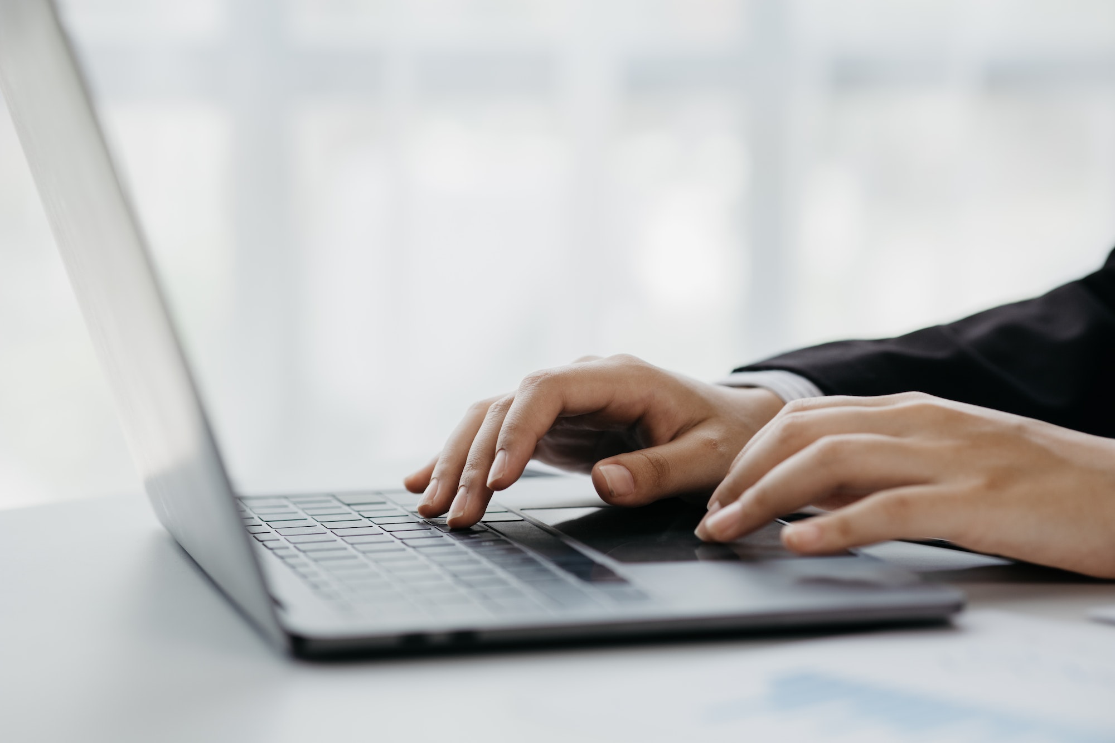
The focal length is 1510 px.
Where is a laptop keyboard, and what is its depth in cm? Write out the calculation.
Pixel: (430, 559)
Edge pixels: (246, 525), (644, 596)
Apparent span = √((644 - 246)² + (596 - 525)²) = 404 px
True span ≈ 12.4 cm
Distance = focal length · true span / apparent span = 1510 · 12.4 / 404 = 46.3 cm
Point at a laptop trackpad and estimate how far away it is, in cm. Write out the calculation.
Pixel: (657, 534)
Edge pixels: (523, 512), (797, 557)
Apparent span = √((797 - 523)² + (557 - 512)²) = 278 px
True span ≈ 9.3 cm
Distance = focal length · true span / apparent span = 1510 · 9.3 / 278 = 50.5 cm
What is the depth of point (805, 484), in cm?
47.6
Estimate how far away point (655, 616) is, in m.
0.41
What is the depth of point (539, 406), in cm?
56.1
